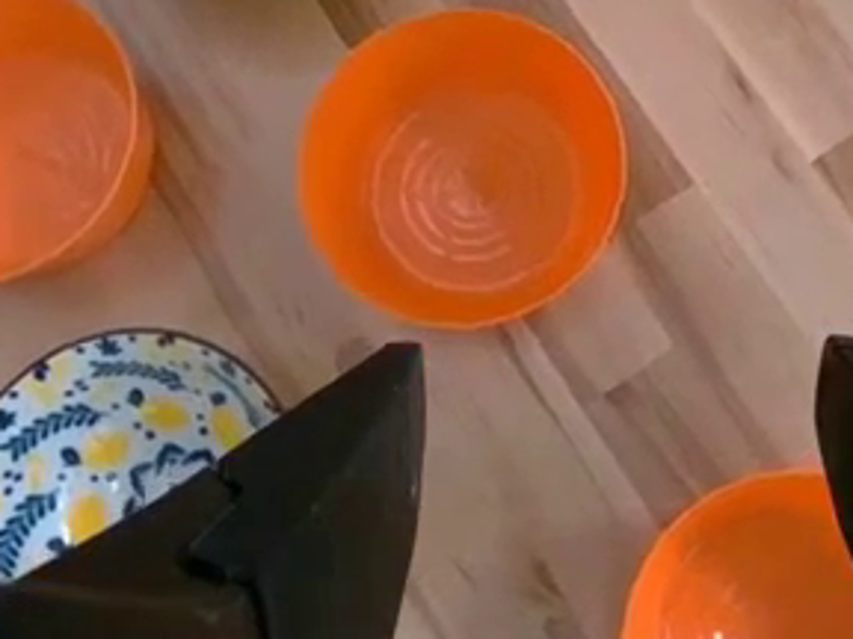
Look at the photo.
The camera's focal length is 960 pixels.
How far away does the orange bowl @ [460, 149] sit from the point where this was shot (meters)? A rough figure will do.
Around 0.40 m

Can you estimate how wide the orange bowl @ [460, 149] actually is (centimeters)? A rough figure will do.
Around 12 cm

